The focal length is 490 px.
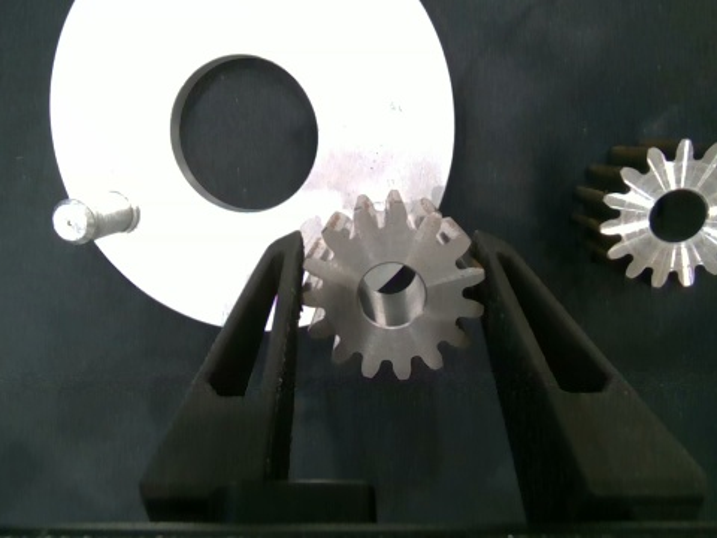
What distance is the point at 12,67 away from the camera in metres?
0.168

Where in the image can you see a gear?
[390,289]

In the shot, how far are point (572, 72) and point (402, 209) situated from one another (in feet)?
0.298

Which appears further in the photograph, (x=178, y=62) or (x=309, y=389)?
(x=309, y=389)

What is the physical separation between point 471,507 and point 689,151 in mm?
149

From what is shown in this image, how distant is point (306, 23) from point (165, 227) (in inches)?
3.31

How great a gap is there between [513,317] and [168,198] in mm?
127

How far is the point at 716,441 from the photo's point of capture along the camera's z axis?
7.09 inches

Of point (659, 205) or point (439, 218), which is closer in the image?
point (439, 218)

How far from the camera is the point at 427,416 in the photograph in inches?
7.39

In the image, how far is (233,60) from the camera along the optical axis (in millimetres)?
160

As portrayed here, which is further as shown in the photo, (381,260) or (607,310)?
(607,310)

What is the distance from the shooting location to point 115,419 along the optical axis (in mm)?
201

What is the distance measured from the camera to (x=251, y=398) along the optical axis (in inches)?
2.89

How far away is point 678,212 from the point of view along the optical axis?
0.141 metres

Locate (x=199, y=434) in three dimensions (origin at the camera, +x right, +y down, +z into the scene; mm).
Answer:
(-23, 24, 70)

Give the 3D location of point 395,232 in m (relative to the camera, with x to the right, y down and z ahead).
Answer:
(0.008, -0.008, 0.104)

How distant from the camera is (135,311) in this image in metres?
0.188
